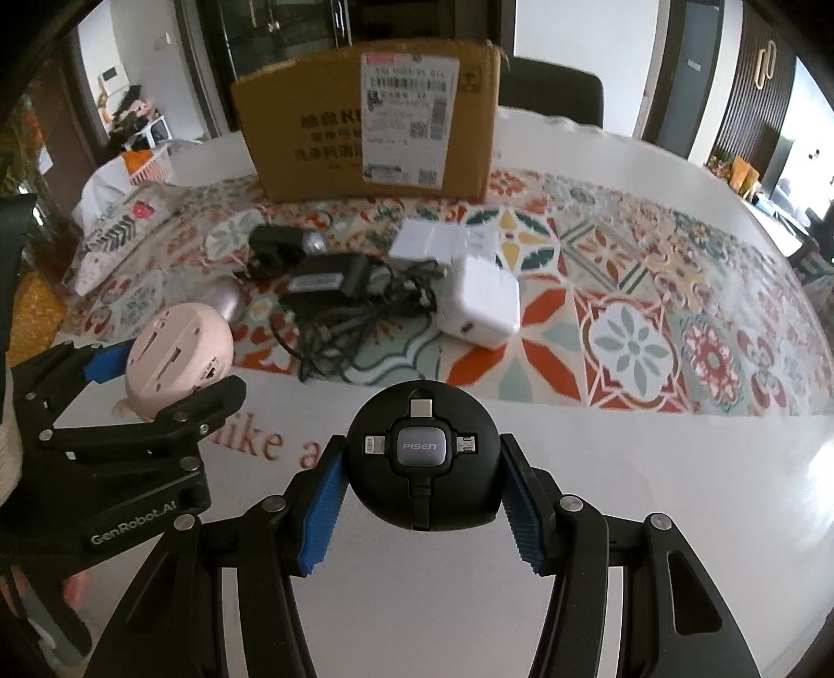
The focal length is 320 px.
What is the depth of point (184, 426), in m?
0.094
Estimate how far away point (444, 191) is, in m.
0.268
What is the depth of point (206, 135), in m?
1.189
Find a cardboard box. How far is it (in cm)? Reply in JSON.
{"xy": [386, 116], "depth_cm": 20.7}
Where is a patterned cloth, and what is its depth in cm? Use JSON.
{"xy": [647, 307], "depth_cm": 21.3}
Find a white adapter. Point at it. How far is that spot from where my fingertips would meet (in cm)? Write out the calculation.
Where the fingertips would meet: at (424, 448), depth ~ 12.9 cm
White adapter: at (479, 302), depth ~ 17.0 cm
Ahead = object depth - fingertip depth = 17.0 - 12.9 = 4.1 cm
Right of the fingertips ~ 3.0 cm
Down from the fingertips ~ -6.7 cm
Distance = sqrt(ahead**2 + right**2 + down**2) = sqrt(4.1**2 + 3.0**2 + (-6.7)**2) = 8.4 cm
